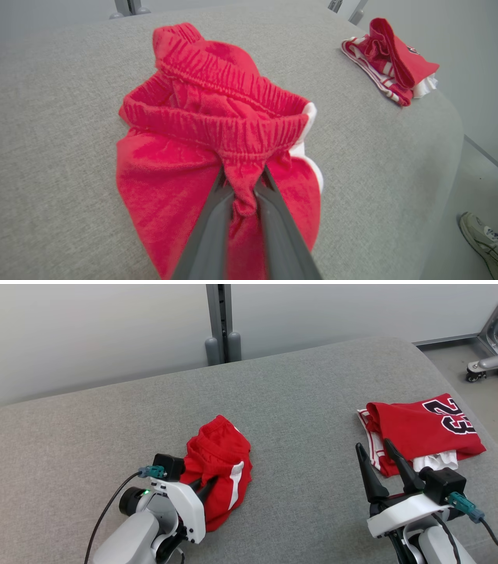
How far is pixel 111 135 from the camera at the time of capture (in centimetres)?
15.5

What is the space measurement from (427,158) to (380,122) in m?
0.088

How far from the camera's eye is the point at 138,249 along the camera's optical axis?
0.120m

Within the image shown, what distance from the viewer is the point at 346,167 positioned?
0.722 ft

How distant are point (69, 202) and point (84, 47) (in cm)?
18.1

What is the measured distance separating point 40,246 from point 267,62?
29.3 centimetres

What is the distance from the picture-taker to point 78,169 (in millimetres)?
134

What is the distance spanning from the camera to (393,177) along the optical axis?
234mm

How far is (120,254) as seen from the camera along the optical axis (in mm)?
116

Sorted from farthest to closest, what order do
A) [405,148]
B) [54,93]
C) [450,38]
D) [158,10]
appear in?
[450,38] → [158,10] → [405,148] → [54,93]

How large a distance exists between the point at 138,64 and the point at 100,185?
0.466 ft

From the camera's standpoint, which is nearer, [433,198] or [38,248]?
[38,248]

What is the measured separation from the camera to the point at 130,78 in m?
0.195

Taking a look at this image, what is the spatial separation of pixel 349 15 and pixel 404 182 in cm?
103.9

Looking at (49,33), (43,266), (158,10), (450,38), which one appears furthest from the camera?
(450,38)

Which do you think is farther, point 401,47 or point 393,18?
point 393,18

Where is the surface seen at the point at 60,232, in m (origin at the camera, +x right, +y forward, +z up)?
(-0.119, 0.112, -0.058)

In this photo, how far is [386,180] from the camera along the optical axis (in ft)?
0.746

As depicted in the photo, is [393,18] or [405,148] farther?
[393,18]

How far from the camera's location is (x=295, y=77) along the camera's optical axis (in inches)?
11.16

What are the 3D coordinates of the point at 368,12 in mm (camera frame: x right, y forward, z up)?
(554, 888, 596)

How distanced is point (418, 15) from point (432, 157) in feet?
2.630

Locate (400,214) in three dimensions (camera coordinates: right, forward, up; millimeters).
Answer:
(170, 206, -84)
